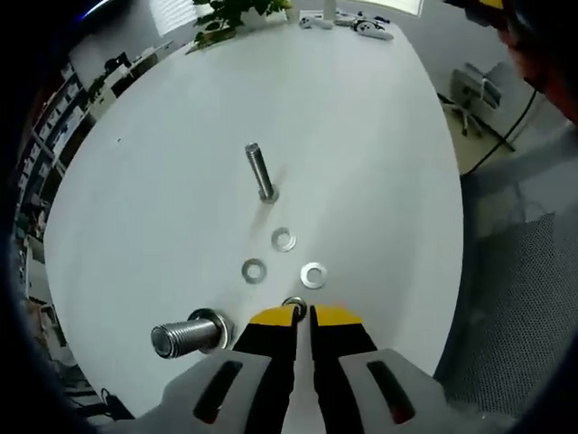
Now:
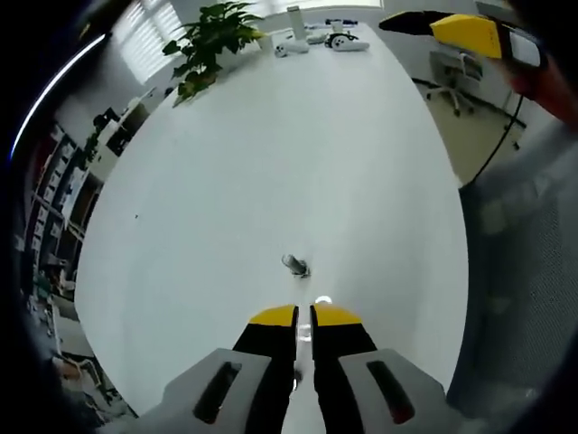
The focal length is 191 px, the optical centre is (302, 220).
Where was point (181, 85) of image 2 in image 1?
[199, 34]
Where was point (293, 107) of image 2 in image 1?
[303, 65]
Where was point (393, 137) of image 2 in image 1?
[397, 108]
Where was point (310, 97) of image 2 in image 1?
[323, 61]
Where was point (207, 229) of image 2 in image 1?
[181, 151]
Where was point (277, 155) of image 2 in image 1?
[275, 96]
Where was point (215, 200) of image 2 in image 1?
[199, 126]
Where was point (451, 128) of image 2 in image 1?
[454, 147]
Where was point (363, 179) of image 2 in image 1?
[359, 130]
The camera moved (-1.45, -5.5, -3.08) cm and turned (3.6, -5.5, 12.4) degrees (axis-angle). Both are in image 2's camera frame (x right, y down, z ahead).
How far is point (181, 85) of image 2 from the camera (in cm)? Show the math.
Same point in image 1: (199, 34)
Lens distortion: too large to triangulate
Depth by eye ≈ 51.0 cm
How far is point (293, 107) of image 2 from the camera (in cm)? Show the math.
Same point in image 1: (303, 65)
Lens distortion: too large to triangulate
Depth by eye ≈ 33.3 cm
